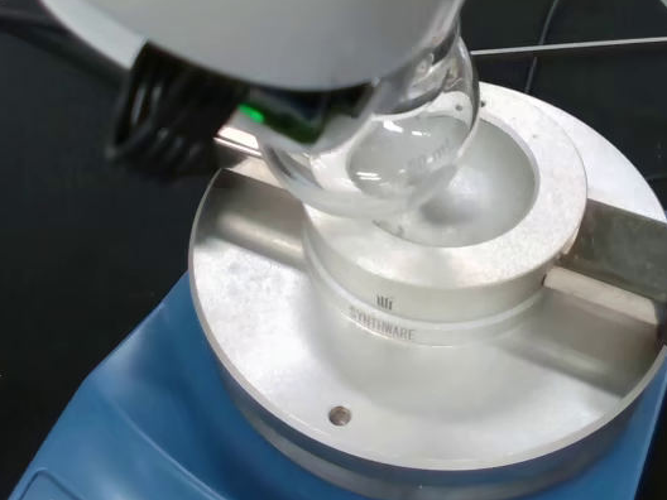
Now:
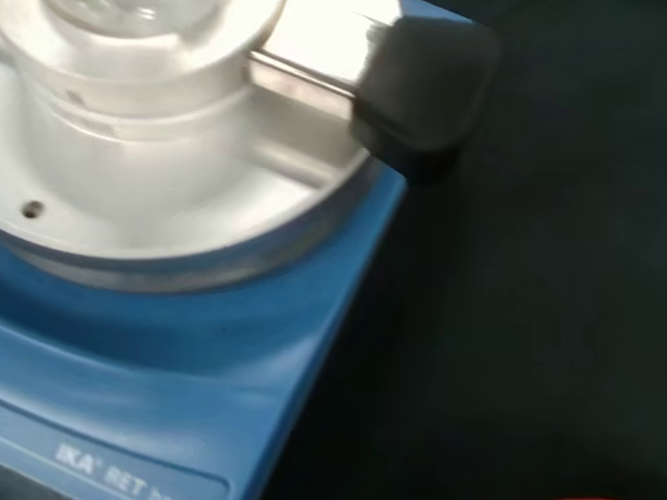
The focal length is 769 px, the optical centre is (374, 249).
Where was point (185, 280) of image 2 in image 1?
[471, 492]
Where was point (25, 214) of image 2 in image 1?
[332, 420]
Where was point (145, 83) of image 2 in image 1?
[463, 290]
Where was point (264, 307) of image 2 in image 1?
out of view
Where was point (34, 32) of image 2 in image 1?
[356, 242]
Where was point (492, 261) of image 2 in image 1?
out of view
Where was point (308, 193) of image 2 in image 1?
[610, 400]
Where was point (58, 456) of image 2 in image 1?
out of view
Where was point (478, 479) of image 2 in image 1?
out of view
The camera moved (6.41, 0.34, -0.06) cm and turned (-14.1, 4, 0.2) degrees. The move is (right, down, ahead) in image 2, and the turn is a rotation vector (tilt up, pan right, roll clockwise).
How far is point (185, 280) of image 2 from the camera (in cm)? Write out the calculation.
In image 1: (471, 492)
Lens distortion: small
Corrected for the turn = (471, 492) rotated by (14.1, -4, -0.2) degrees = (414, 294)
Shift in x = 414 − 185 = 229 px
Pixels from centre = 414 − 374 = 40 px
Depth = (focal length × move right − pixels from centre × move ahead) ÷ shift = (769 × 6.41 − 40 × (-0.06)) ÷ 229 = (4929.29 − (-2.4)) ÷ 229 = 4931.69 ÷ 229 = 21.5 cm
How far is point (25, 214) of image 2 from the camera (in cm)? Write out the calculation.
In image 1: (332, 420)
Lens distortion: small
Corrected for the turn = (332, 420) rotated by (14.1, -4, -0.2) degrees = (279, 229)
Shift in x = 279 − 25 = 254 px
Pixels from centre = 279 − 374 = -95 px
Depth = (focal length × move right − pixels from centre × move ahead) ÷ shift = (769 × 6.41 − (-95) × (-0.06)) ÷ 254 = (4929.29 − 5.7) ÷ 254 = 4923.59 ÷ 254 = 19.4 cm
